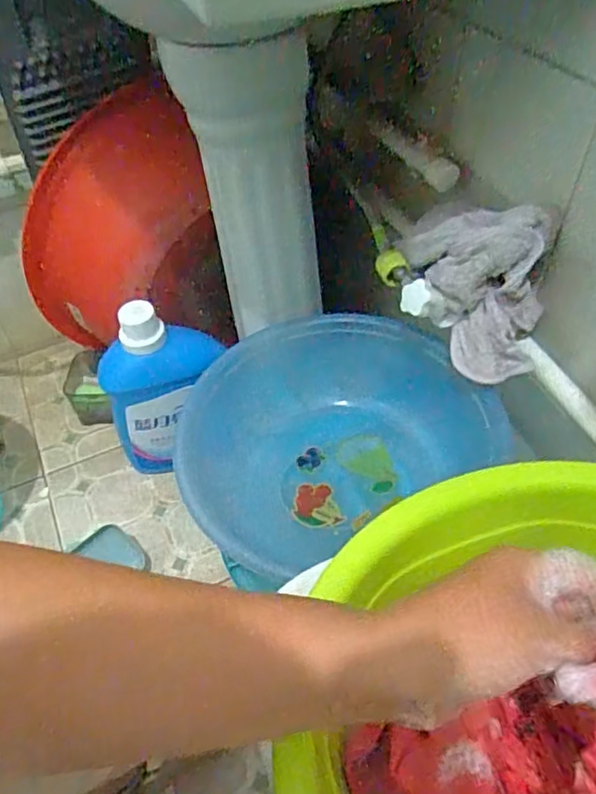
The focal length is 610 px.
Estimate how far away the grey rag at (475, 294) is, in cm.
61.5
